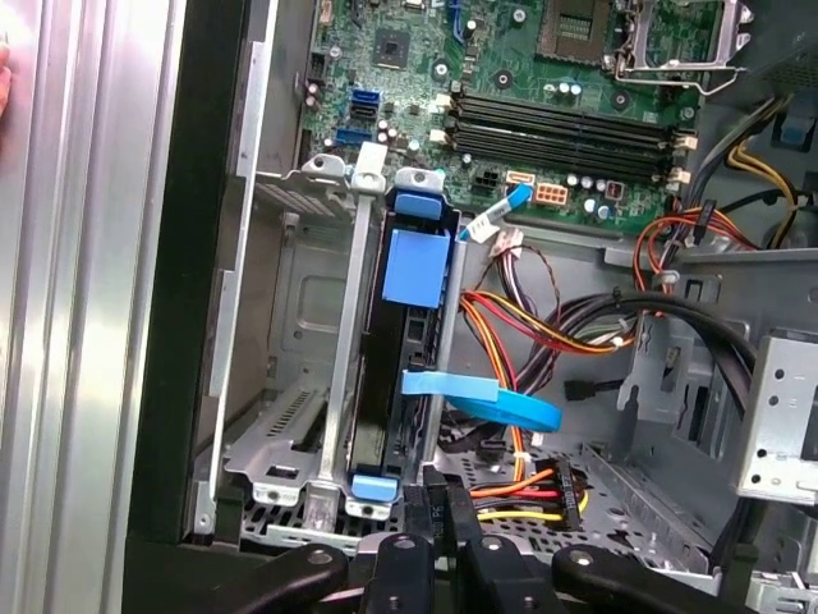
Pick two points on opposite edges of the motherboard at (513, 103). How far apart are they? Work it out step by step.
Actual size: about 24.4 cm
Edges: (307, 77), (692, 126)
Size in the image = sqrt((692 - 307)^2 + (126 - 77)^2) = 388 px
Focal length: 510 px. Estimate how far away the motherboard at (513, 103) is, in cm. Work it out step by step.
Distance = focal length * actual size / size in the image = 510 * 24.4 / 388 = 32.1 cm
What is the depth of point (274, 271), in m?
0.324
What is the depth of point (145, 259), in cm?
34.1
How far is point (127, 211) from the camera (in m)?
0.338
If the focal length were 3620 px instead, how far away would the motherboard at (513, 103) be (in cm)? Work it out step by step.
Distance = focal length * actual size / size in the image = 3620 * 24.4 / 388 = 227.6 cm
